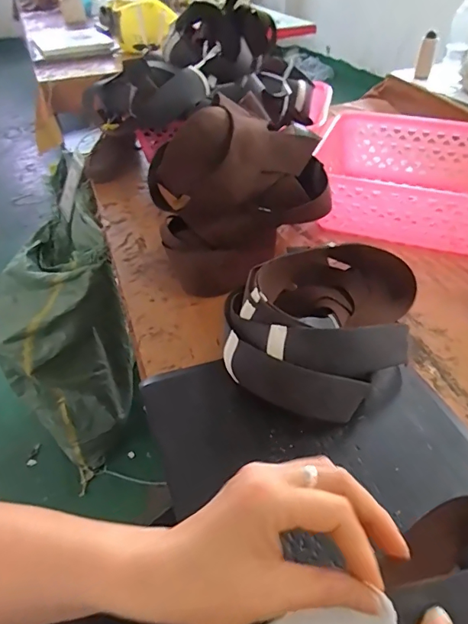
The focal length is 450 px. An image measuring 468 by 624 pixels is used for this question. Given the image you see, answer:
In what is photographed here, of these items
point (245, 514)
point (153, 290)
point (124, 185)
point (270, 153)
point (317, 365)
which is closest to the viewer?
point (245, 514)

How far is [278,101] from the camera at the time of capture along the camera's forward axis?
3.002 feet

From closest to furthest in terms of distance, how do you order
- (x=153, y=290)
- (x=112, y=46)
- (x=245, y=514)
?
(x=245, y=514), (x=153, y=290), (x=112, y=46)

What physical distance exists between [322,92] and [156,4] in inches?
45.13

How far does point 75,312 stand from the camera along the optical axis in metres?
0.962

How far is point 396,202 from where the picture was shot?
2.332 ft

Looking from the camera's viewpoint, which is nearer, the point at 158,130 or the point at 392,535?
the point at 392,535

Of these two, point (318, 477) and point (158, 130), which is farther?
point (158, 130)

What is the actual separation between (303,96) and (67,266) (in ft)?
2.064

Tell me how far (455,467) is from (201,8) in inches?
40.93

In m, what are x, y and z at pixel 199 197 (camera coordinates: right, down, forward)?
(-0.047, -0.157, 0.618)

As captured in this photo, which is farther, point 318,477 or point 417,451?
point 417,451

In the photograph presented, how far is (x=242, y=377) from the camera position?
49.8cm

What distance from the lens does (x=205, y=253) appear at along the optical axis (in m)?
0.649

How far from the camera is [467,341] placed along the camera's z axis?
1.967ft

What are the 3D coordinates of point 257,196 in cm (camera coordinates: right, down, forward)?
(3.2, -15.6, 61.0)

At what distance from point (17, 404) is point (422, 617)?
4.307ft

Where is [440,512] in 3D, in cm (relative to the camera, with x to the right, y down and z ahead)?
(17.2, 16.7, 37.5)

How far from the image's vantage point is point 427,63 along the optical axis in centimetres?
126.1

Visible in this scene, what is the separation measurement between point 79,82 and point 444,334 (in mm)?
1506

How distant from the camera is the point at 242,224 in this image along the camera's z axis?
631mm

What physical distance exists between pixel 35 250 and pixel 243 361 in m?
0.742

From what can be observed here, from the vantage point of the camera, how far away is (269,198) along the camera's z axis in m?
0.618
